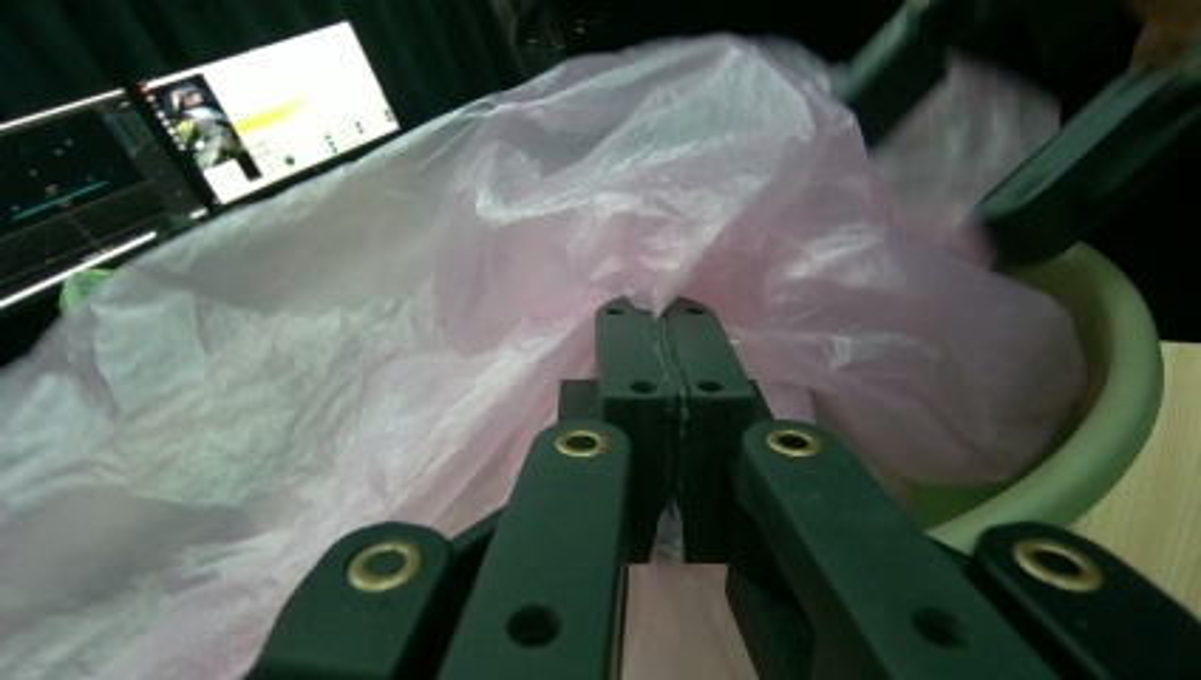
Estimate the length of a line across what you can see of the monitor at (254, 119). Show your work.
Actual size: about 59.2 cm
Endpoints: (176, 147), (374, 77)
Size in the image = sqrt((374 - 176)^2 + (147 - 77)^2) = 210 px
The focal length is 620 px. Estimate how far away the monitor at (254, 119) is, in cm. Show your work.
Depth = focal length * actual size / size in the image = 620 * 59.2 / 210 = 174.8 cm
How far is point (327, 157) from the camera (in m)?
1.833
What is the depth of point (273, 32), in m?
1.844
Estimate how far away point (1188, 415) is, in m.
0.352
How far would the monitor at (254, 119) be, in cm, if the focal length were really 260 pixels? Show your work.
Depth = focal length * actual size / size in the image = 260 * 59.2 / 210 = 73.3 cm
